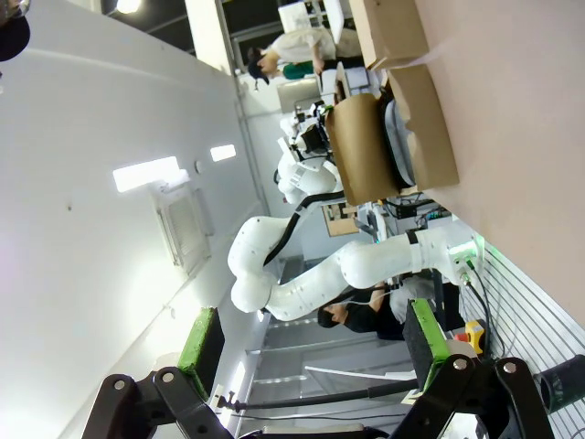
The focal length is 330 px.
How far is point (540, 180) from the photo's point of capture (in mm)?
297

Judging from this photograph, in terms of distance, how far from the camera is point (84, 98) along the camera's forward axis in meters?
1.829

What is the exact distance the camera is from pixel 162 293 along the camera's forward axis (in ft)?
8.136

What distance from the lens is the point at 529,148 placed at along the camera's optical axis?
305 millimetres

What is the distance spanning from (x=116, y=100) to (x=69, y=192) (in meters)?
0.944

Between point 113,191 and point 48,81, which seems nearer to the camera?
point 48,81

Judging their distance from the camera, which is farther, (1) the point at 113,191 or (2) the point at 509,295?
(1) the point at 113,191

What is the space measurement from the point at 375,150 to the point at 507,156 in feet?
1.207

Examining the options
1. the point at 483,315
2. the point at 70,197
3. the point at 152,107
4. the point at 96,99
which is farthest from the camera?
the point at 152,107

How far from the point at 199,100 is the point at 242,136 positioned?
1.706 m

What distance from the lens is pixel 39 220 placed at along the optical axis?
140.0 centimetres

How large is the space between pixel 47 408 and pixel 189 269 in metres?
1.906

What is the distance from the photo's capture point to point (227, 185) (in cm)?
446.6

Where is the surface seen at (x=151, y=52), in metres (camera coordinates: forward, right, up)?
(2.784, -1.398, 1.717)

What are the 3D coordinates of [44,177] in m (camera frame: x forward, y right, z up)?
(1.459, -1.362, 0.265)

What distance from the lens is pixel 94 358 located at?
1612mm

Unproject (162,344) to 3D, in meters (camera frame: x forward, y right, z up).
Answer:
(2.314, -0.999, -0.906)

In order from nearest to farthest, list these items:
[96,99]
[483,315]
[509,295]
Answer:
[509,295], [483,315], [96,99]

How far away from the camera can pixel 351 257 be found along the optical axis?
88.4 centimetres

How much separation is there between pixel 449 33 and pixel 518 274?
0.518 meters

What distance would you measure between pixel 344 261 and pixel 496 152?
563 mm

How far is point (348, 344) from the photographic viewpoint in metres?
4.001

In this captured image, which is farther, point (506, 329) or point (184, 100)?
point (184, 100)
